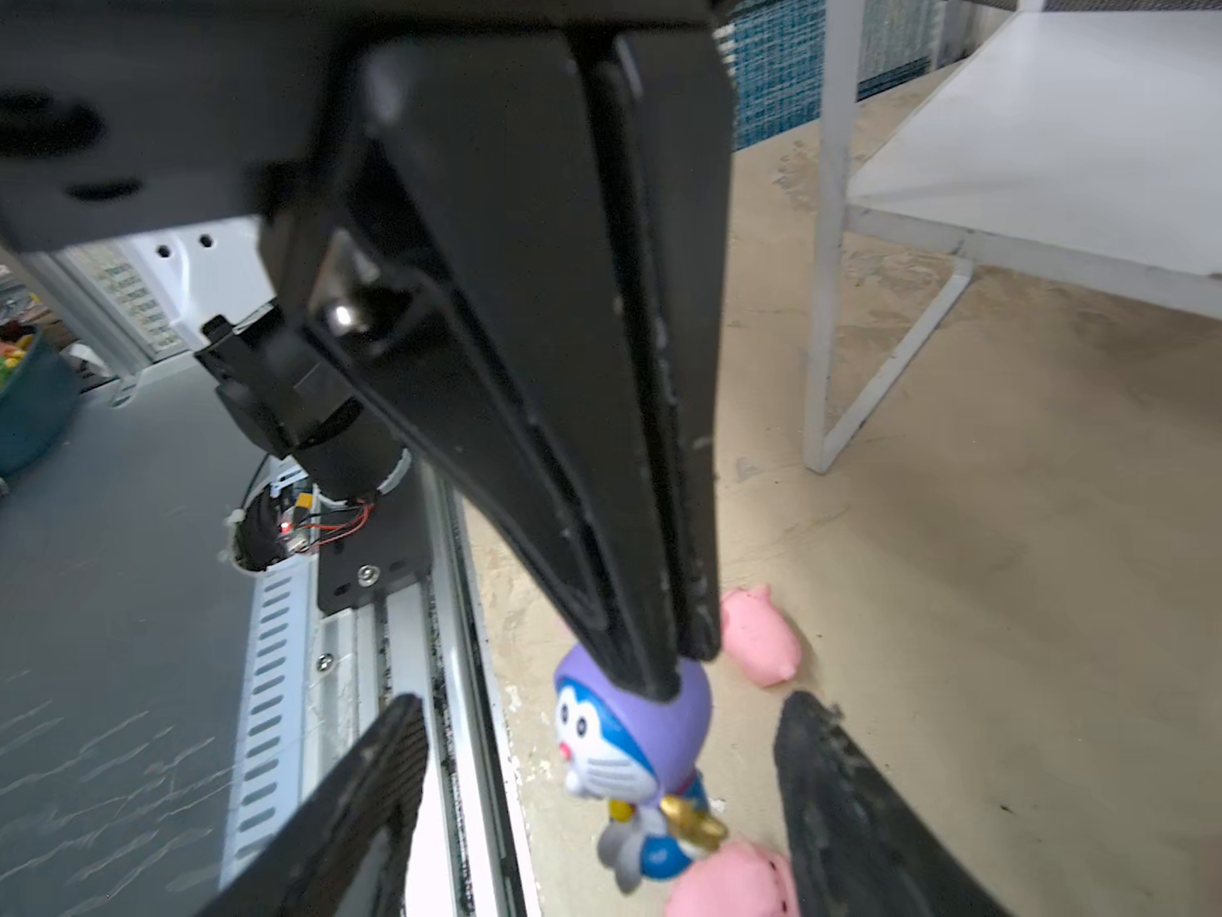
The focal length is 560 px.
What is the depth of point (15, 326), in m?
0.55
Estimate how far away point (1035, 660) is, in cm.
24.7
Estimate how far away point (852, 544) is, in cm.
30.2
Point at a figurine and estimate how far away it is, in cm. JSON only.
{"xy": [631, 741], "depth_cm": 9.0}
